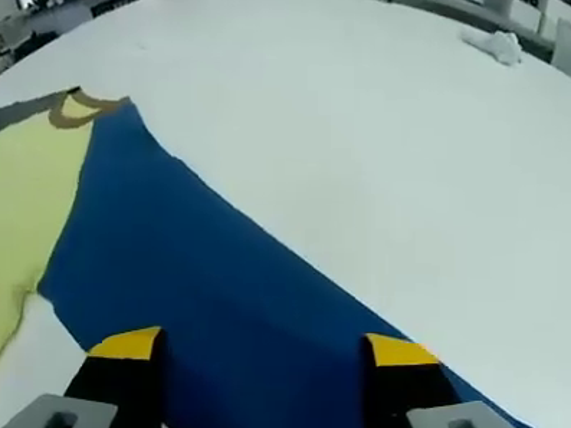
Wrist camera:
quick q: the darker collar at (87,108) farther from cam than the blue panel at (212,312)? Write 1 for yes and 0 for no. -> 1
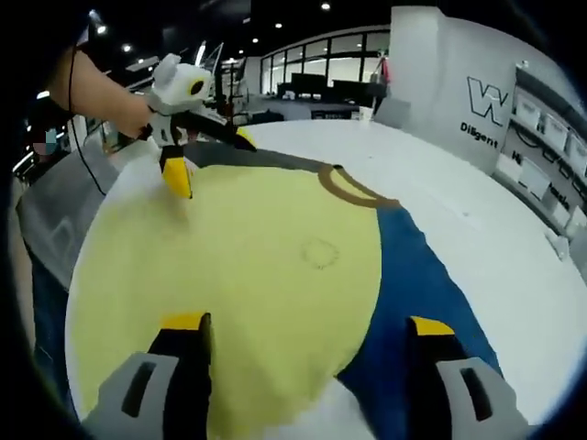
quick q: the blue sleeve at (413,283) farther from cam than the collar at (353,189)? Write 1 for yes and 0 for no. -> 0
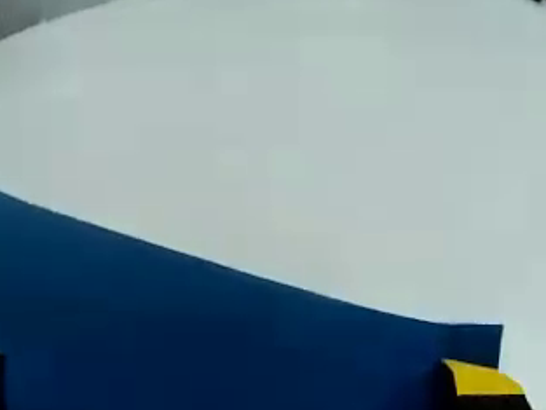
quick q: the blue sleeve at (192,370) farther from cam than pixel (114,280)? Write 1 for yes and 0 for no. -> 0
